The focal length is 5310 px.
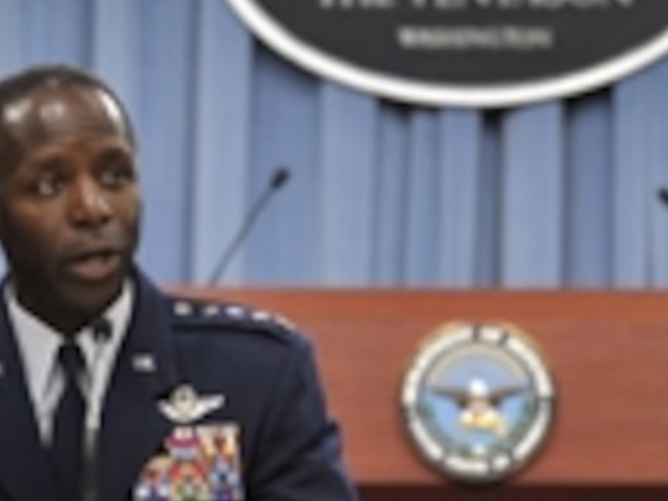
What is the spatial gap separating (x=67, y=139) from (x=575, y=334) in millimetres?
3399

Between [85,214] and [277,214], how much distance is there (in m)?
4.75

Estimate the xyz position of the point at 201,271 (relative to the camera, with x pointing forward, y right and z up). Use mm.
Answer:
(10418, -259, -41)

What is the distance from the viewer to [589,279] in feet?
34.5

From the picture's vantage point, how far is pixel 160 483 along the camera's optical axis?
5.75 m

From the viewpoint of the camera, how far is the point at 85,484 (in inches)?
193

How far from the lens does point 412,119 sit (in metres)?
10.6

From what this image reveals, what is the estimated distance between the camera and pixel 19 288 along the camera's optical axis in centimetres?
598

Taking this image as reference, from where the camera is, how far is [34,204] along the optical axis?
581cm

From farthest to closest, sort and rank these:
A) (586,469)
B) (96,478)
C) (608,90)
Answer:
(608,90)
(586,469)
(96,478)

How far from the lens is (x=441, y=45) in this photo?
1060 cm

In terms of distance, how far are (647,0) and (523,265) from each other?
1.94ft

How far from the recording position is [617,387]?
9.06 meters

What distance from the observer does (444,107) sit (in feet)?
34.7

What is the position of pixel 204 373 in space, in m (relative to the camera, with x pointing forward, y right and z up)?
(5.90, -0.14, -0.14)

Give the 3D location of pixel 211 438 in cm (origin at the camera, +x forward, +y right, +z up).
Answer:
(582, -13, -21)

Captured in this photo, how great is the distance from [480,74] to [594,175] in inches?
12.0

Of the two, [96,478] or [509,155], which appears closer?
[96,478]

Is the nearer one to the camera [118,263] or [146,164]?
[118,263]

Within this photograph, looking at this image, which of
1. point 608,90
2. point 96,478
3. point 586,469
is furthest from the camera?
point 608,90

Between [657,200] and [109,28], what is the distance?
1139 mm

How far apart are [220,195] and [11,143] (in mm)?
4655

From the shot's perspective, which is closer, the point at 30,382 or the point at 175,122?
the point at 30,382
